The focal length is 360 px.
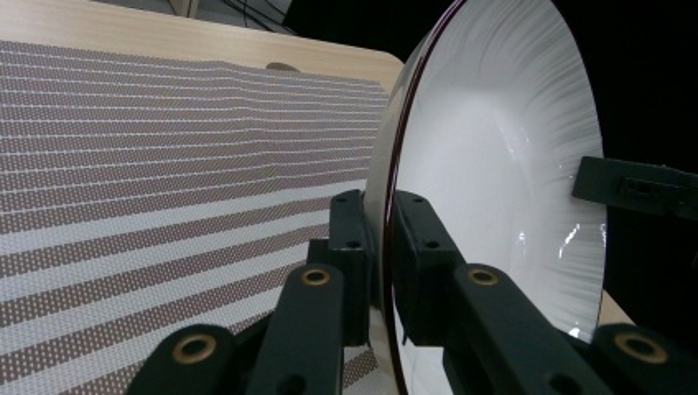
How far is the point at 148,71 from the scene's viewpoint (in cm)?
28.1

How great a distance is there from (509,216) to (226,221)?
170 mm

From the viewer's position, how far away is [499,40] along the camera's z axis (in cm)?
14.9

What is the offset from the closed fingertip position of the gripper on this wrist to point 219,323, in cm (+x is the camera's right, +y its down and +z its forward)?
(-7.8, 5.9, 7.6)

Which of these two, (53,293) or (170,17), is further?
(170,17)

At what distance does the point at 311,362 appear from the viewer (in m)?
0.050

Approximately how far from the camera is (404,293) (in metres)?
0.082

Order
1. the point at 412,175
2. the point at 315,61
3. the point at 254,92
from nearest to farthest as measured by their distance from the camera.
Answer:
1. the point at 412,175
2. the point at 254,92
3. the point at 315,61

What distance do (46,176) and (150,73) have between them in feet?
0.408

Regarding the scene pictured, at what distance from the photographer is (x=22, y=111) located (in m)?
0.210

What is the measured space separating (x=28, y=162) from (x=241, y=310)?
0.141 metres

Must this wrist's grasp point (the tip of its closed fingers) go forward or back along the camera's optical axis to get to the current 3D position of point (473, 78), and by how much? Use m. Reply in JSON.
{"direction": "forward", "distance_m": 0.045}

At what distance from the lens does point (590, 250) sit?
19.9 centimetres

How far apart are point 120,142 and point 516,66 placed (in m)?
0.235

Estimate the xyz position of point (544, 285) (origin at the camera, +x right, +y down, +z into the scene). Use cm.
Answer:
(11.0, 4.9, 20.0)

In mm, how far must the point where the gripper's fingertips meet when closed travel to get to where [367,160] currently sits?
238

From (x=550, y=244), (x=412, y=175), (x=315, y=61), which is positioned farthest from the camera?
(x=315, y=61)

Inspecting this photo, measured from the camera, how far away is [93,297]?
0.554 ft

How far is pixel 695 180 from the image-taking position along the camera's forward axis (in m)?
0.171

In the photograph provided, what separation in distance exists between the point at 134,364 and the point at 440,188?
6.31 inches

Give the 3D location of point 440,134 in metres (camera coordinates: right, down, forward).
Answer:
(0.040, -0.028, 0.159)

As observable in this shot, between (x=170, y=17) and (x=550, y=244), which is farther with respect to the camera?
(x=170, y=17)

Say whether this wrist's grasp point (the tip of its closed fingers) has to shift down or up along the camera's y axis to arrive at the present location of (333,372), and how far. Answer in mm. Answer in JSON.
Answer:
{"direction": "down", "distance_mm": 16}

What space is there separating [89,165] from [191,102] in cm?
9.6

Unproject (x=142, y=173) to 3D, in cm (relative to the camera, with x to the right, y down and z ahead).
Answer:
(-12.9, -1.5, 22.2)

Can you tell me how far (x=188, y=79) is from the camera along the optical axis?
0.976 ft

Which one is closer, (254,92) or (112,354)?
(112,354)
